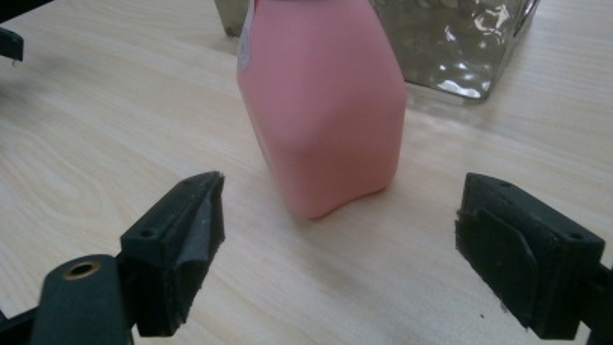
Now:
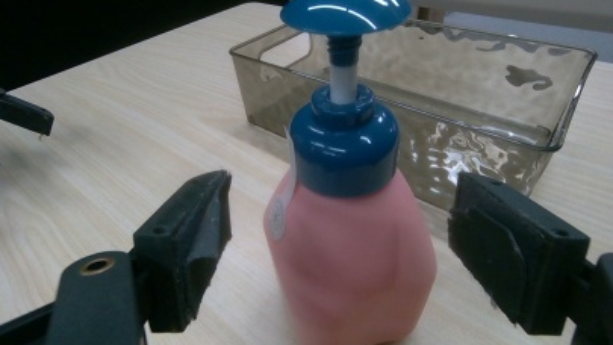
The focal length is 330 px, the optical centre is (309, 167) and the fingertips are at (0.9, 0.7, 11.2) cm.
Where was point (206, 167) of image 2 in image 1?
[187, 77]
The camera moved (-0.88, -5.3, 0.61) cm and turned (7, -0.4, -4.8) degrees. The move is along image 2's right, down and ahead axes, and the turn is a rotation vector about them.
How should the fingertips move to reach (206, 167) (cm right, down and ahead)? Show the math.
Match in image 1: (187, 77)
Lens distortion: small
Corrected for the turn = (187, 77) rotated by (-7, 0.4, 4.8) degrees = (199, 110)
Disparity in y = 110 - 167 = -57 px
Pixels from centre = 110 - 167 = -57 px
Depth = (focal length · move down - pixels from centre · move ahead) / disparity = (330 · (-5.3) - (-57) · 0.61) / (-57) = (-1749 - (-34.77)) / (-57) = -1714.23 / (-57) = 30.1 cm
Right of the camera = (x - centre x) · depth / focal length = (206 - 309) · 30.1 / 330 = -9.4 cm
Down from the camera = (y - centre y) · depth / focal length = (167 - 167) · 30.1 / 330 = 0.0 cm
From the fingertips = (right, down, depth) - fingertips = (-9.4, 0.0, 30.1) - (0.9, 0.7, 11.2) = (-10.3, -0.7, 18.9) cm
Between the fingers? no
